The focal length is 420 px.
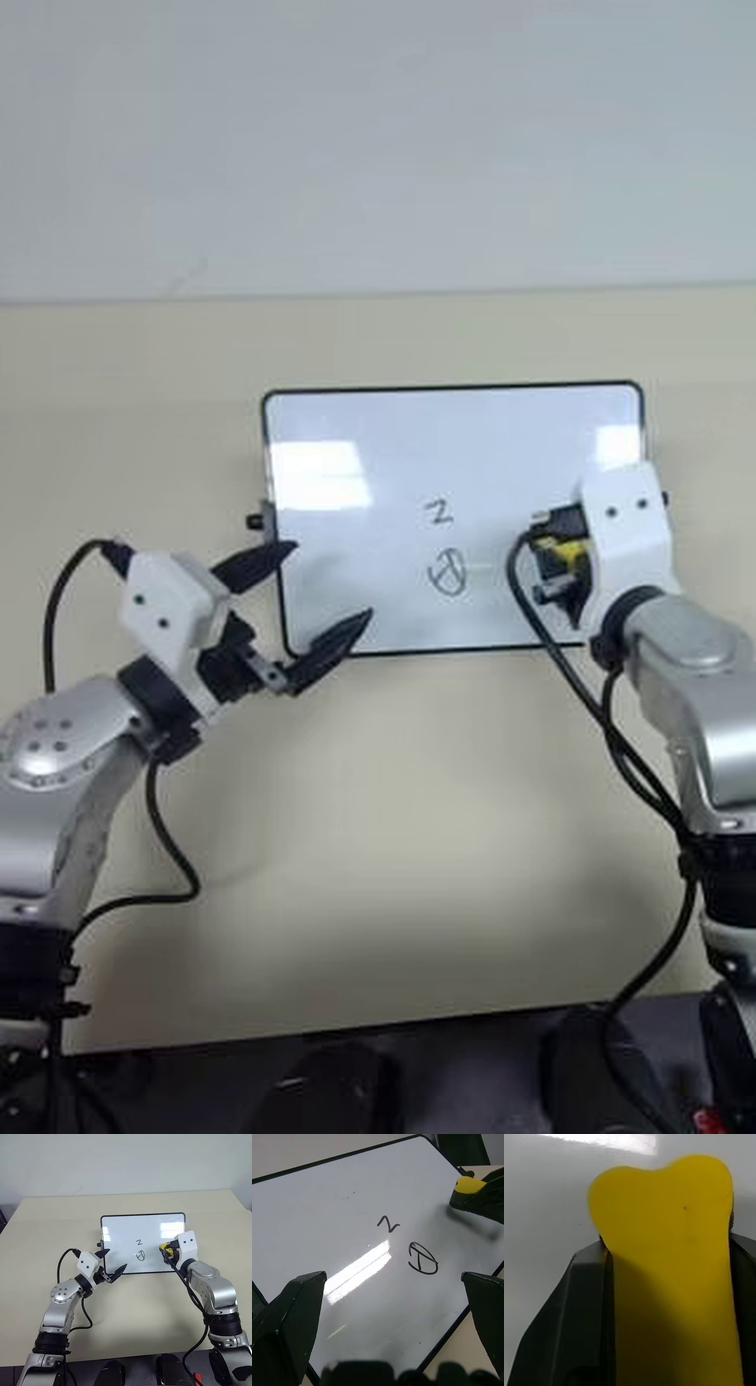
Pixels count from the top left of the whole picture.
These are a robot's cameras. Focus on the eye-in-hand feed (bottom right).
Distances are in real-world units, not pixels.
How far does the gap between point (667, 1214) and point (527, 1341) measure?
0.040 m

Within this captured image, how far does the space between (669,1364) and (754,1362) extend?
0.056ft

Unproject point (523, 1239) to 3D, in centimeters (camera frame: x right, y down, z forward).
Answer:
(-3.7, -0.7, 14.5)

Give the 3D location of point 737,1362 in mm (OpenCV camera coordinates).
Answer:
(21, 20, 84)

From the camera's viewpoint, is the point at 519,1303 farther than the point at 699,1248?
Yes

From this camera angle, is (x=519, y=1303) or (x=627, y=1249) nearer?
(x=627, y=1249)

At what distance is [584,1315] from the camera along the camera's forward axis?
0.226 ft

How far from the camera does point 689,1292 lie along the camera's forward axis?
0.086 m

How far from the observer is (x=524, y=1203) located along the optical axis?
0.470 feet

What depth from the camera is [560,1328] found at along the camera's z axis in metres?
0.068

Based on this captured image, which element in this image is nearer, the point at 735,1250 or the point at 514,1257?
the point at 735,1250

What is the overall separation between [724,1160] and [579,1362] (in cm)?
8.7

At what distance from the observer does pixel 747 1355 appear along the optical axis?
0.082m

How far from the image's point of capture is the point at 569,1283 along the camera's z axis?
76 mm

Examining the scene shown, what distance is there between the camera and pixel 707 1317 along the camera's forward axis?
8.6 centimetres

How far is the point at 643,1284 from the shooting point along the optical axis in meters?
0.088

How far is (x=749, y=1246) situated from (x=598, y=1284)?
0.113ft
